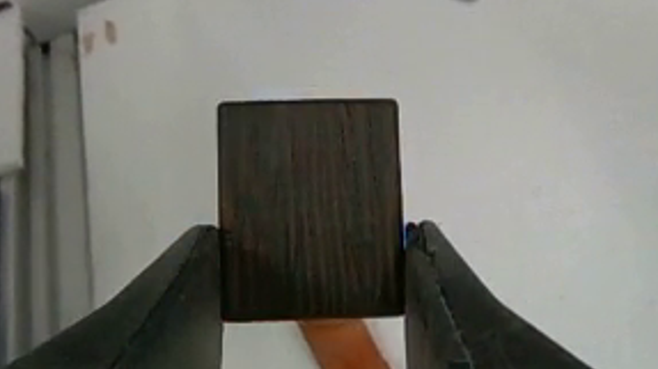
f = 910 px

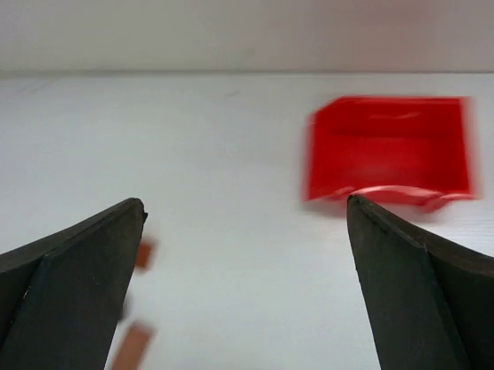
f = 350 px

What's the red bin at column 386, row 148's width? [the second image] 4.9 inches
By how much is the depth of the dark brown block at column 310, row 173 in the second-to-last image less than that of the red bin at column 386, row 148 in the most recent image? 12.5 inches
